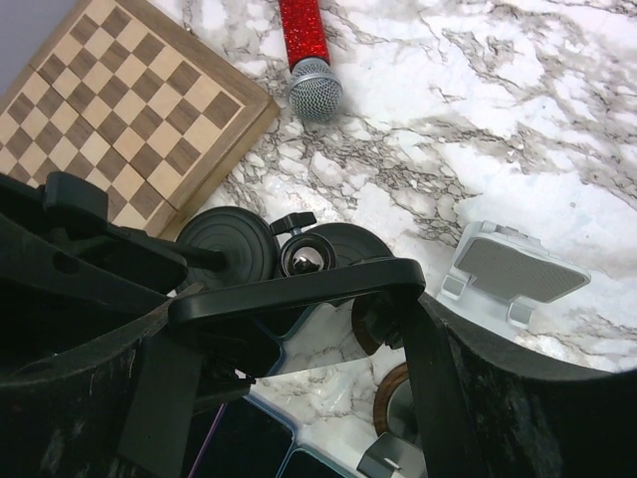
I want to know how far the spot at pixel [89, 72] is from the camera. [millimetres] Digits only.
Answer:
434
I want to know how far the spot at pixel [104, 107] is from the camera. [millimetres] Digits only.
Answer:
421
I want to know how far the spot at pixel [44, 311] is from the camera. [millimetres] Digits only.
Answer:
123
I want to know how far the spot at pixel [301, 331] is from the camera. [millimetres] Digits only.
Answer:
136
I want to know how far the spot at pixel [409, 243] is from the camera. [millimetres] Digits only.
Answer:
347
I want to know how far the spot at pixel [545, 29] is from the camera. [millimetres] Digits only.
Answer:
347
